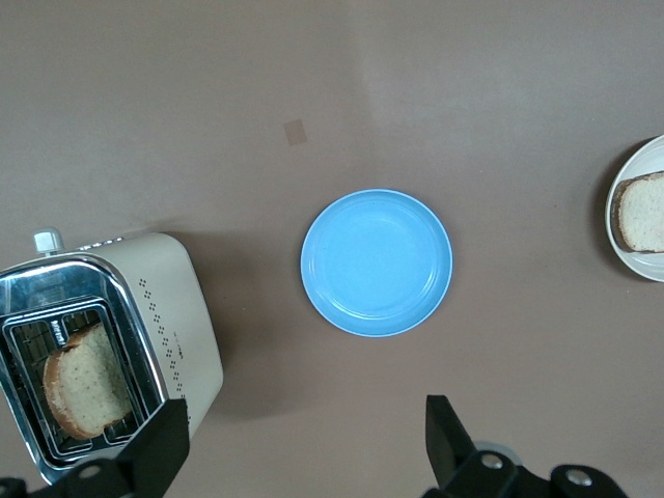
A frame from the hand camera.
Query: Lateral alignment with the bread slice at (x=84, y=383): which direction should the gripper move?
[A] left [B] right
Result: A
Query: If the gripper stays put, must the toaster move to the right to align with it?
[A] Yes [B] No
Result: A
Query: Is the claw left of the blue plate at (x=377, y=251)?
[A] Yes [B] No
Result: A
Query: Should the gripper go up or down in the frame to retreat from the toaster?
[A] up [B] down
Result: B
